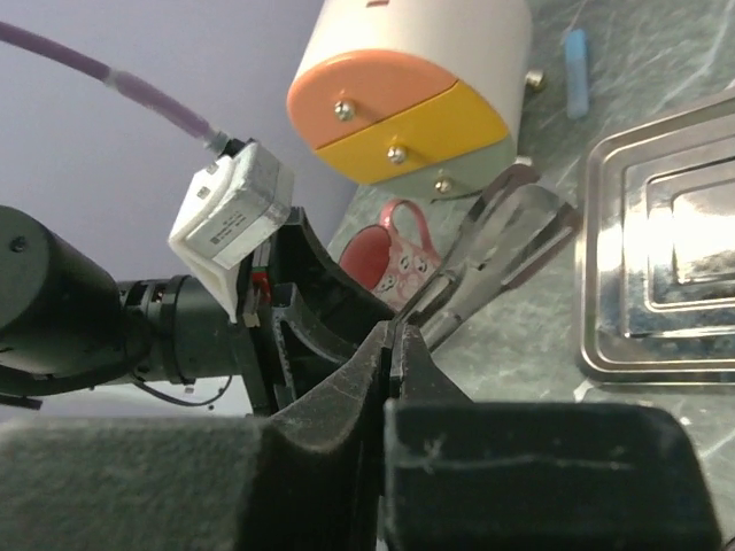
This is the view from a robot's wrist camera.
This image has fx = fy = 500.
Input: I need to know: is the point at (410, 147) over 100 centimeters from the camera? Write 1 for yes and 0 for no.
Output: 0
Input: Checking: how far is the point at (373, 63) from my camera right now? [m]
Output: 0.433 meters.
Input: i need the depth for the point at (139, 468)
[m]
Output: 0.033 meters.
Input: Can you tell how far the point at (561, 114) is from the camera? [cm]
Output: 55.4 centimeters.
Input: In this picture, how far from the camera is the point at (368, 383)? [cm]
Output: 9.4 centimeters.
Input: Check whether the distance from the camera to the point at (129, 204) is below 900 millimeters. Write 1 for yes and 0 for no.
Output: 1
